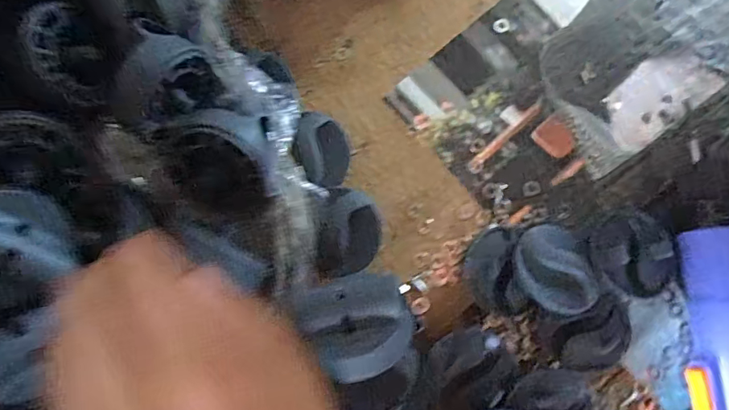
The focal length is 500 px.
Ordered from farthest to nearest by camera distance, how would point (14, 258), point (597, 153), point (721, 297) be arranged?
point (597, 153) > point (721, 297) > point (14, 258)

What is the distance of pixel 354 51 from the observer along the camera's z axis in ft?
1.201

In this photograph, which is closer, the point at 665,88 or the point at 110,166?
the point at 110,166

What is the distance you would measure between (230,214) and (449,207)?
0.479ft

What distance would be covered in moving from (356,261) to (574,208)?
0.152m

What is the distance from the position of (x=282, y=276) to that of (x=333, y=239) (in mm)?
39

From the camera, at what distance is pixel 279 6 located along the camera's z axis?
1.219ft

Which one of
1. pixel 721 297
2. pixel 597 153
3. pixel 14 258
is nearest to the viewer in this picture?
pixel 14 258

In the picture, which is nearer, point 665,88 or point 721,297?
point 721,297

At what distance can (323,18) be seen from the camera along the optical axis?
37.1 cm

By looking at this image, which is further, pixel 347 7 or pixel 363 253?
pixel 347 7

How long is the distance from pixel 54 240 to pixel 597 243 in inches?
12.70

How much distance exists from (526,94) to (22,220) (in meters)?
0.324

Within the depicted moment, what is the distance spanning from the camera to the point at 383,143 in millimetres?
352

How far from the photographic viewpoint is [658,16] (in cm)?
36.7

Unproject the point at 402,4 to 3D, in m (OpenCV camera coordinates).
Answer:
(0.028, -0.148, 0.369)

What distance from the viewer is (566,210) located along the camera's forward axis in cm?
33.9

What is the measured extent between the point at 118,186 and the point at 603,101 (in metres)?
0.331

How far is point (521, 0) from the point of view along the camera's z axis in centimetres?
36.6

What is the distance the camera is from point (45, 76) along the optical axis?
292mm

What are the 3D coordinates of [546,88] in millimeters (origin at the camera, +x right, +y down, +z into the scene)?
(130, -83, 357)

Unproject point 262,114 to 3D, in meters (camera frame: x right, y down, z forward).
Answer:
(-0.063, -0.056, 0.309)

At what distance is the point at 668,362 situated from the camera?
12.77 inches
